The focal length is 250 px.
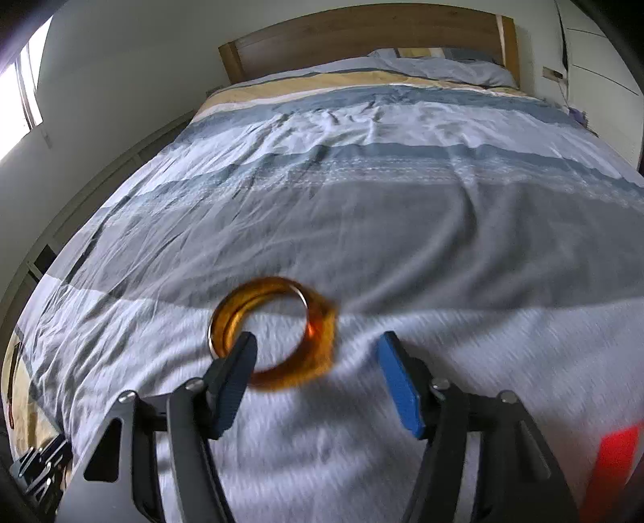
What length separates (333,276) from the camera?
16.4 centimetres

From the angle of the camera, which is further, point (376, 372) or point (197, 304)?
point (197, 304)

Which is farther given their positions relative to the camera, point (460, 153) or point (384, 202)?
point (460, 153)

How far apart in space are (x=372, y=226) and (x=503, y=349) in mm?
131

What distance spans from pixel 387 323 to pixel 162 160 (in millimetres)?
845

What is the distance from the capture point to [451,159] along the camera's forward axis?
0.246 meters

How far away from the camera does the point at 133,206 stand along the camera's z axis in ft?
1.290

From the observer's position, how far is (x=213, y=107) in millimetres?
929

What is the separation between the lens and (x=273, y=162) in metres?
0.325

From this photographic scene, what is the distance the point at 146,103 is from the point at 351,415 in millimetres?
1911

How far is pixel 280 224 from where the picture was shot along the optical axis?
21.7cm

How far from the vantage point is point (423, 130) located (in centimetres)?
32.6

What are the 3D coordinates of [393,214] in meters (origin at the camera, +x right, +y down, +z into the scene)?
(0.062, -0.047, 0.195)

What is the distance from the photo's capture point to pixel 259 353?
5.41 inches

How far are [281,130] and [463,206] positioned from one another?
40.3 cm

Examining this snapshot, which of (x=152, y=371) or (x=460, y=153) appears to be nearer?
(x=152, y=371)

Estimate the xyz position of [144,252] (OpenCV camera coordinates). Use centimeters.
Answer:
(-21.8, -2.3, 25.3)

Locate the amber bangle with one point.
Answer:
(278,334)
